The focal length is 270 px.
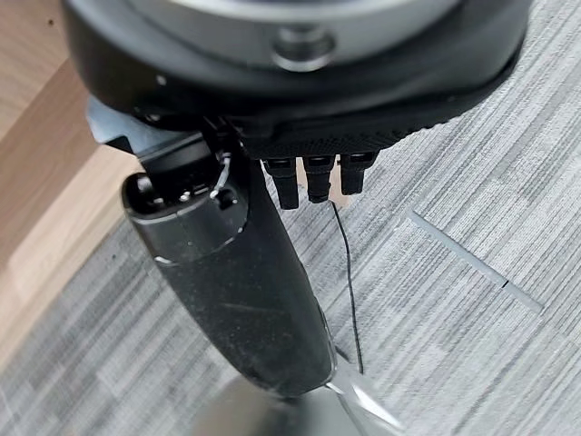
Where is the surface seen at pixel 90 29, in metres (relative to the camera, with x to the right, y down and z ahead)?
(-0.030, -0.030, 0.041)

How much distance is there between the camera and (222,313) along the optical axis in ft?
0.267

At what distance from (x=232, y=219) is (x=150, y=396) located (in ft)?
2.153

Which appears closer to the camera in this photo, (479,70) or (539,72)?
(479,70)

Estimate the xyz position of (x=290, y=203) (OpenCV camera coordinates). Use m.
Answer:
(0.000, -0.014, 0.159)

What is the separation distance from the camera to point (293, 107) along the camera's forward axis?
52mm

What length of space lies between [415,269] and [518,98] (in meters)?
0.409

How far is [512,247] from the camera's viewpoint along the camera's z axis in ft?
1.682

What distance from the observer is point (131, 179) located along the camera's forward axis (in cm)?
7.1

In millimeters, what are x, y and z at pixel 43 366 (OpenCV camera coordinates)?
(-555, 312, 607)

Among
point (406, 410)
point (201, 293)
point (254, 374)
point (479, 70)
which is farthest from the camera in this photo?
point (406, 410)

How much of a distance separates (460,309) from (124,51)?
1.986ft

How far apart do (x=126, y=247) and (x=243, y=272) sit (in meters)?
0.637

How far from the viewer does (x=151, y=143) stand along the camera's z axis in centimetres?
6.1

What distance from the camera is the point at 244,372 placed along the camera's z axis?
0.107 m

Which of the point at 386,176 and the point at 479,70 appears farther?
the point at 386,176

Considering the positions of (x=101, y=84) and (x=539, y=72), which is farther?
(x=539, y=72)

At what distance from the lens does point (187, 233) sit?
0.067 meters

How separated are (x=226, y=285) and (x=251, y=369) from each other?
4.6cm

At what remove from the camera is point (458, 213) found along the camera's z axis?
0.534 metres

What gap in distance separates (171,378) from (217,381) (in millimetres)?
100

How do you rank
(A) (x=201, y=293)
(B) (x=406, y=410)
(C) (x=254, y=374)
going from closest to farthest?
1. (A) (x=201, y=293)
2. (C) (x=254, y=374)
3. (B) (x=406, y=410)

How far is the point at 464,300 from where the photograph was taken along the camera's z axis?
51.1 centimetres
